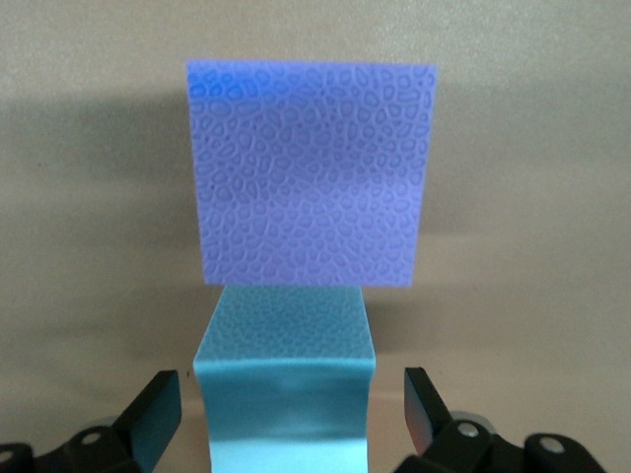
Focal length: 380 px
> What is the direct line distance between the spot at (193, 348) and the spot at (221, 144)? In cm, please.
About 12.8 cm.
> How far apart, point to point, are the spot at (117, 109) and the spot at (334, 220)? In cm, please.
About 10.4 cm.
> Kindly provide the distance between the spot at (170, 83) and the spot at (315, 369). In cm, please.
About 11.6 cm.
